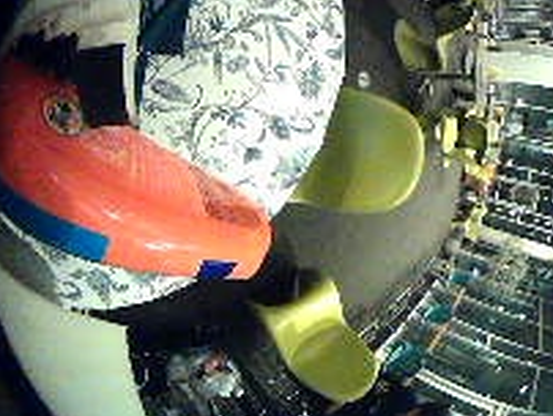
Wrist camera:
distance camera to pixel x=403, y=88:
5.4 ft
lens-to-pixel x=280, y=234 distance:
4.9 ft
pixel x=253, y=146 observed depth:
1.2 ft
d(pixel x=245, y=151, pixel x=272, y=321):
3.4 ft
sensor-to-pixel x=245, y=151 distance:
1.2 ft
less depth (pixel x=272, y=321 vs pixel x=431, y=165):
pixel x=272, y=321
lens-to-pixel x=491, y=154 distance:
10.5 ft
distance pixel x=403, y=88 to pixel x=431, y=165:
4.9 ft
